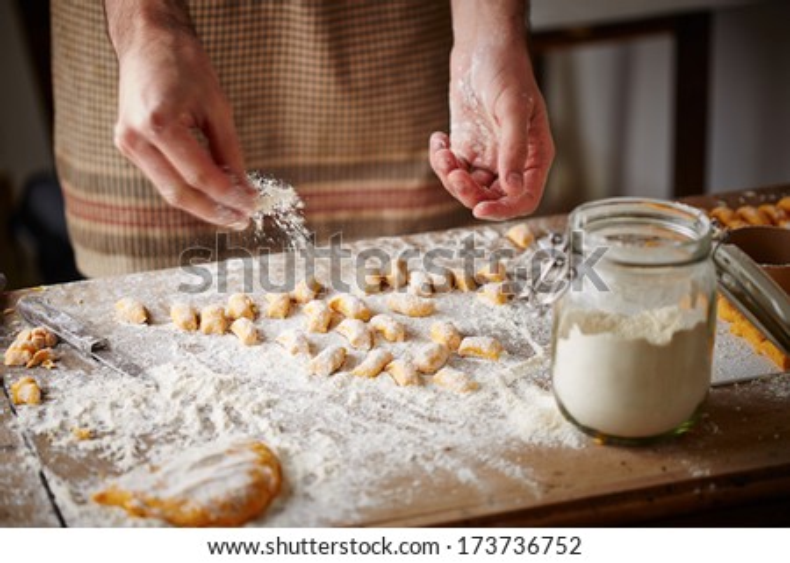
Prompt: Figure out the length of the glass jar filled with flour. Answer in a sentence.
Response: My estimate is 0.158 m.

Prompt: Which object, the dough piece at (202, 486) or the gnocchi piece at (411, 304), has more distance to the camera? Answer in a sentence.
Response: The gnocchi piece is deeper.

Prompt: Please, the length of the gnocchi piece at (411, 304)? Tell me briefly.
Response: Around 0.038 m, longest side.

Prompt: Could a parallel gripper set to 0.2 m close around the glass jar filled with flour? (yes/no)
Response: Yes

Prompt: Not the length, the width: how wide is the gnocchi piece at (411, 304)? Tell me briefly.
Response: Somewhere near 0.018 m.

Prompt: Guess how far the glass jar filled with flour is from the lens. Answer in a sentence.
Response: It's roughly 0.931 m from the lens.

